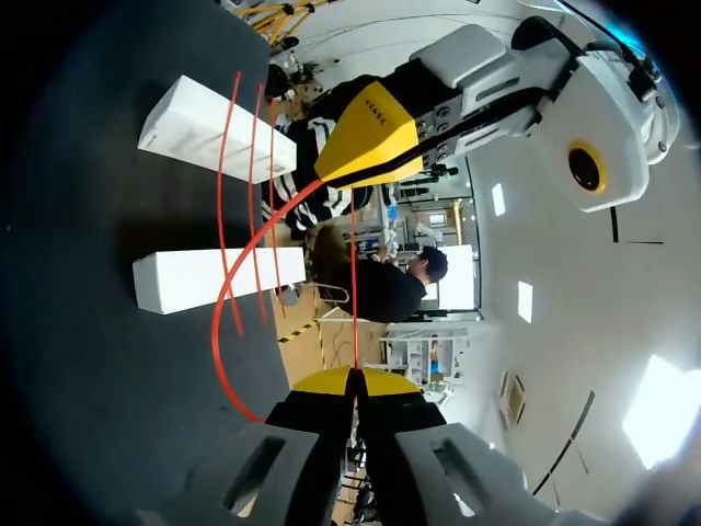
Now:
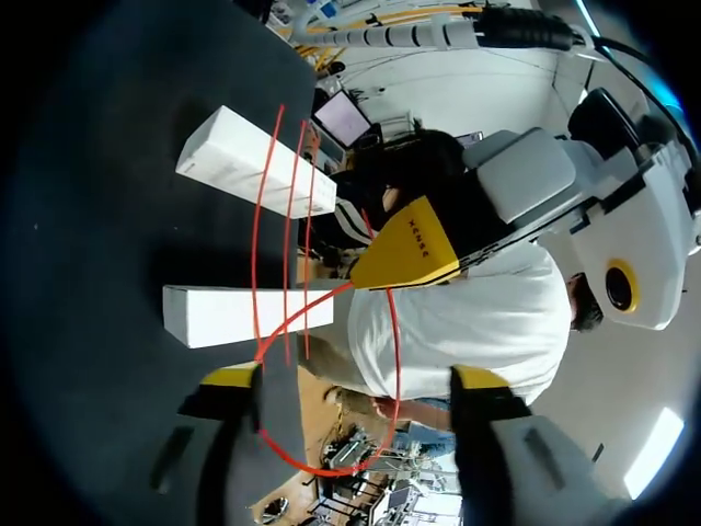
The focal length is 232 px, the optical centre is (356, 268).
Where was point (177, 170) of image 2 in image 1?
[140, 145]
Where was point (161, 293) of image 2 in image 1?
[131, 270]
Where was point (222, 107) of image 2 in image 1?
[182, 77]
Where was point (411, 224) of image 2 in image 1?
[366, 102]
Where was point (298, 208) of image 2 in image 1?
[259, 170]
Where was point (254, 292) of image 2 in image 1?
[223, 252]
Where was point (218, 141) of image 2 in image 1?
[178, 107]
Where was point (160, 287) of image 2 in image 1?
[130, 265]
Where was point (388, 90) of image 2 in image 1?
[343, 61]
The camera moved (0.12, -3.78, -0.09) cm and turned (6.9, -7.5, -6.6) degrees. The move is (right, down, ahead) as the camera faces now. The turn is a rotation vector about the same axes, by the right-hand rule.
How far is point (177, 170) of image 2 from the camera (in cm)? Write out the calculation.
Same point in image 1: (140, 145)
Lens distortion: too large to triangulate
Depth by eye: about 23.6 cm
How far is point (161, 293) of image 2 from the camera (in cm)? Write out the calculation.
Same point in image 1: (131, 270)
Lens distortion: too large to triangulate
Depth by eye: about 23.3 cm
